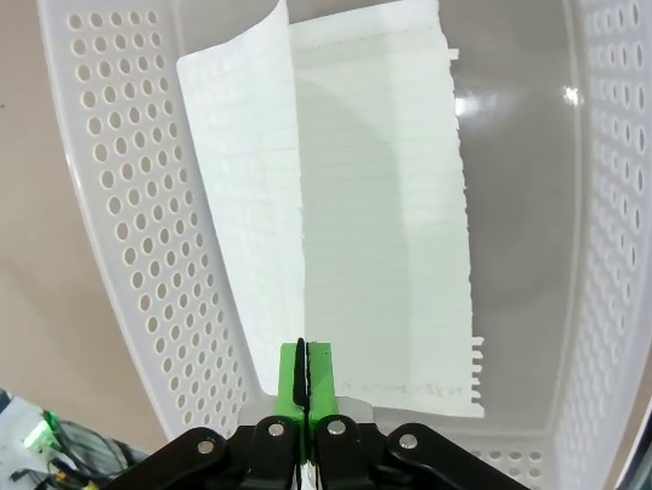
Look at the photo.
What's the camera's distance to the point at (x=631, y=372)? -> It's roughly 11.5 centimeters from the lens.
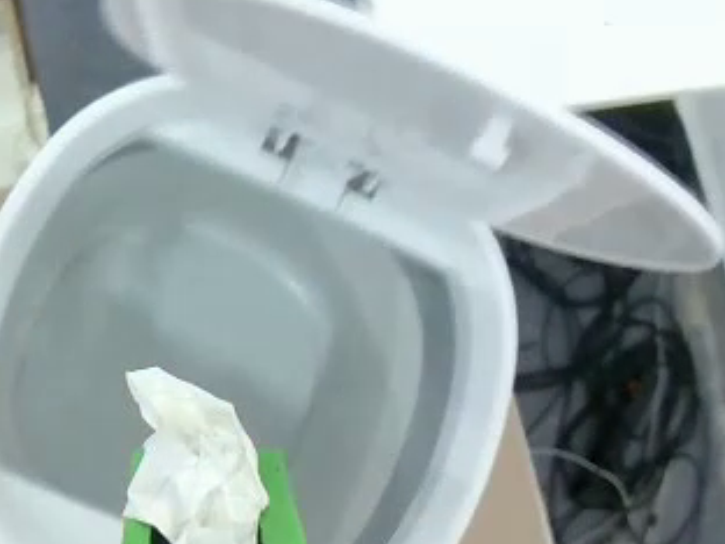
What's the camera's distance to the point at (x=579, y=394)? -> It's roughly 137.6 centimeters from the lens.
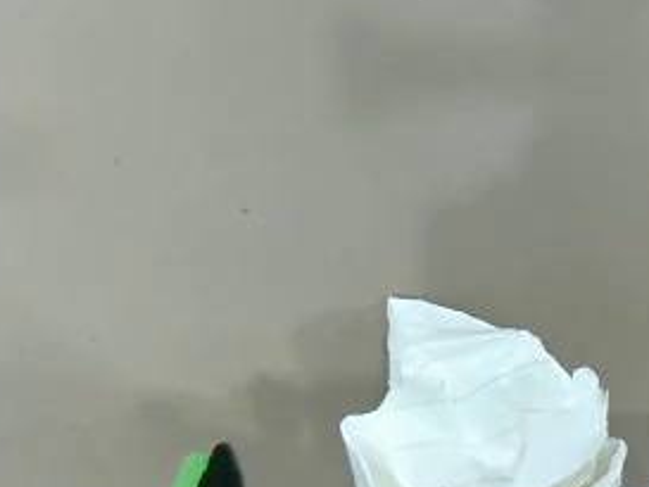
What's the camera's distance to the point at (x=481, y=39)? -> It's roughly 14.2 centimeters from the lens.
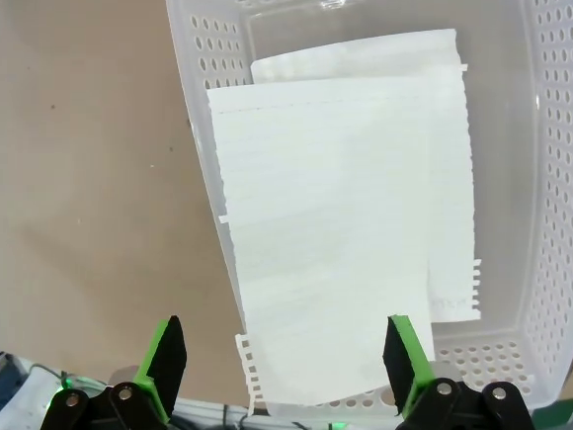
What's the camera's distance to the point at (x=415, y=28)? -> It's roughly 19.0 centimeters from the lens.
